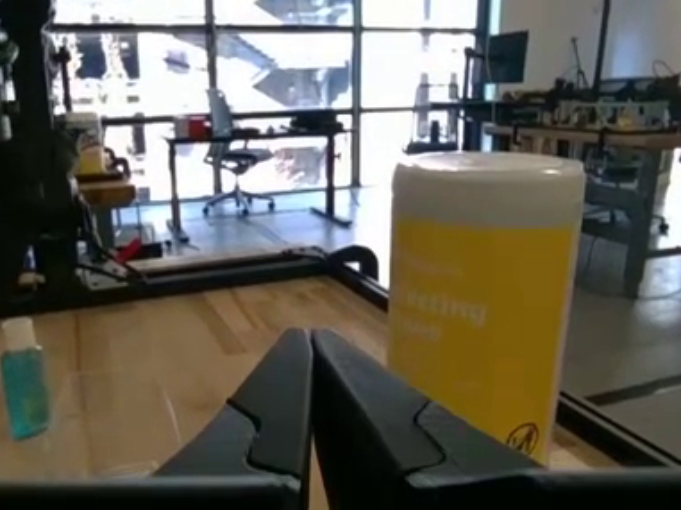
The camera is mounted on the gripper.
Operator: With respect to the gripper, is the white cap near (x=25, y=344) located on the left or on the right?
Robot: Left
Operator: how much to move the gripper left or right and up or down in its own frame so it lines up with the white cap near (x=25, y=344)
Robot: Left by 19.4cm, down by 16.3cm
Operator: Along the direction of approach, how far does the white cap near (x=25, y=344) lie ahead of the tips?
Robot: 30.2cm
